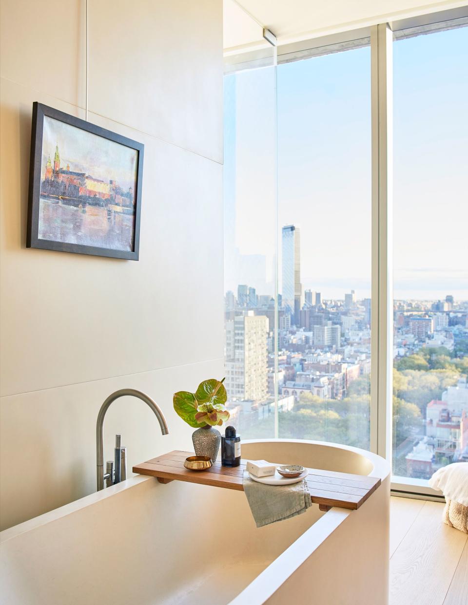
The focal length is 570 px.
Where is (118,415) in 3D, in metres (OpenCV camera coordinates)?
(-0.43, 0.42, 2.13)

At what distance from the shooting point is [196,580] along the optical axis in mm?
2057

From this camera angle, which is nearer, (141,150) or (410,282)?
(141,150)

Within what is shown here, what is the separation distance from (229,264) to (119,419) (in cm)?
147

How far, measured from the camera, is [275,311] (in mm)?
3578

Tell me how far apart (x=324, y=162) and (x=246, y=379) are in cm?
149

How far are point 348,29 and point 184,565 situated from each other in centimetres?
311

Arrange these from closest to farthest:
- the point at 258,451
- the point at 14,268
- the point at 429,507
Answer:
the point at 14,268, the point at 258,451, the point at 429,507

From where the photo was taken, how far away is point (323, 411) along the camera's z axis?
12.1 ft

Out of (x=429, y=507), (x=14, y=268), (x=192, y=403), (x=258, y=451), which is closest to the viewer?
(x=14, y=268)

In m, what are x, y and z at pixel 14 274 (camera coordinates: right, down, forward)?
(-0.65, -0.08, 1.69)

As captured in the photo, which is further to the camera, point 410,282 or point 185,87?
point 410,282

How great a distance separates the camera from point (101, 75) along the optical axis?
203cm

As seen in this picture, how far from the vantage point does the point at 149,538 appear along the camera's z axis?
74.8 inches

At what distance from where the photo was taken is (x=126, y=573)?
1.77m

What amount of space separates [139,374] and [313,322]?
1.75 meters

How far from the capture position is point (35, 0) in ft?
5.77

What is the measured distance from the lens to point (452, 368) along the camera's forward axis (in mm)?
3379

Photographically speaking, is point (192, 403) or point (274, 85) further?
point (274, 85)

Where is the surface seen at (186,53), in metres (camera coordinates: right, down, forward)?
(-0.21, -1.10, 2.54)

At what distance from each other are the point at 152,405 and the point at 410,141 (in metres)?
2.48

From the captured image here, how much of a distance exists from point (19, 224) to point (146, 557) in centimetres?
113

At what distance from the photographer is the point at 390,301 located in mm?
3537
